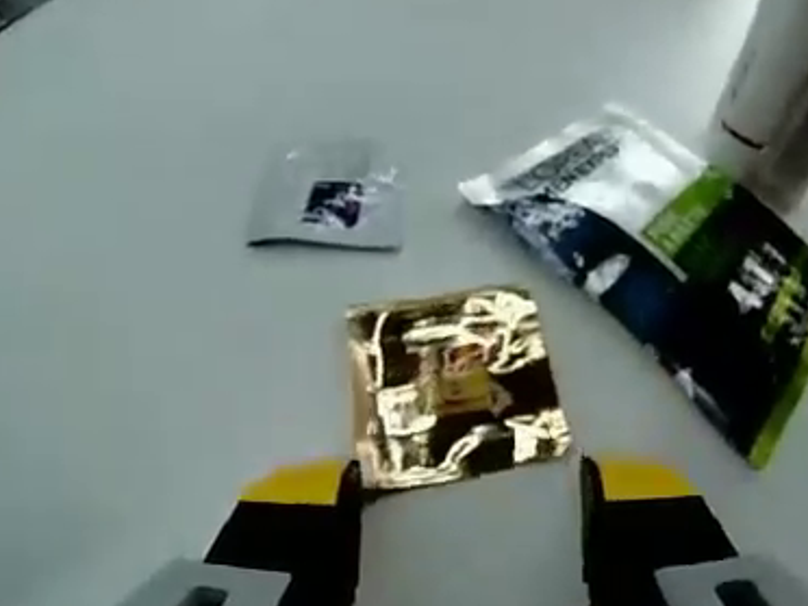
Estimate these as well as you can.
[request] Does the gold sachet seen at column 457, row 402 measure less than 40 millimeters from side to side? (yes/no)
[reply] no
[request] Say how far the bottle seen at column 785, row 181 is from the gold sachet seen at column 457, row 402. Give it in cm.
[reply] 19.0 centimeters
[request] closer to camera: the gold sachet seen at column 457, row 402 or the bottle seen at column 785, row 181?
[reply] the gold sachet
